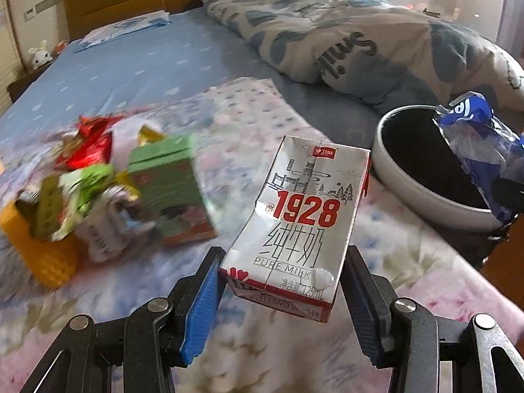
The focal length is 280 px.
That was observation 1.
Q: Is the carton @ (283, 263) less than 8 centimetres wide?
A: yes
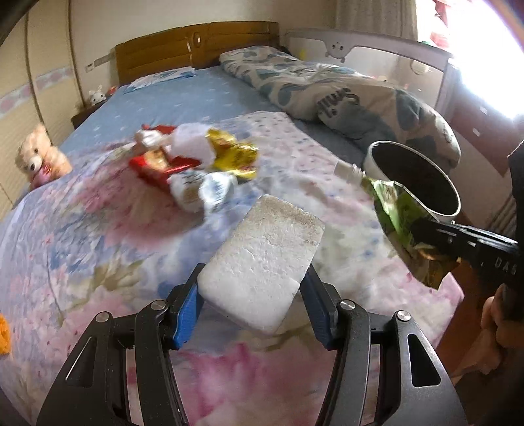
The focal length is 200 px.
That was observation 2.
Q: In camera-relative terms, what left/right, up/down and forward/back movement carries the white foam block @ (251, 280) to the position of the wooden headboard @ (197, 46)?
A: left 56.7 centimetres, up 176.3 centimetres, forward 138.8 centimetres
